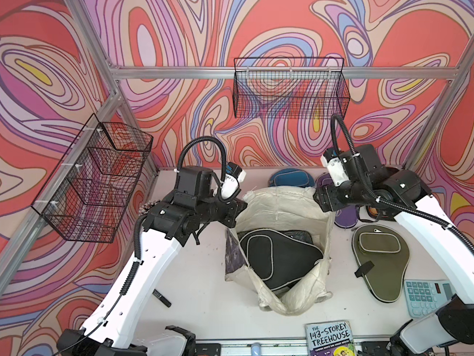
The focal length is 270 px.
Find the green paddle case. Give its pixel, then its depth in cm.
(375, 242), 98.1 cm
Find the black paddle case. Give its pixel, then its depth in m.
(278, 259), 0.834 m
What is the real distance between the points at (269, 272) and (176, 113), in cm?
70.7
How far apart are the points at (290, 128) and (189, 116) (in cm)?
41.0
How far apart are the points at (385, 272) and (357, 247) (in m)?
0.119
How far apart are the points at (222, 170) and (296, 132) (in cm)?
61.0
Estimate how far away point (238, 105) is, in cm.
90.8
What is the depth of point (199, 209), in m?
0.560
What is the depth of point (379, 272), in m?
0.888
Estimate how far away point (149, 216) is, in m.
0.484
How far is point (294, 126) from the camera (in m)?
1.108
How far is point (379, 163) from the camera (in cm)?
52.4
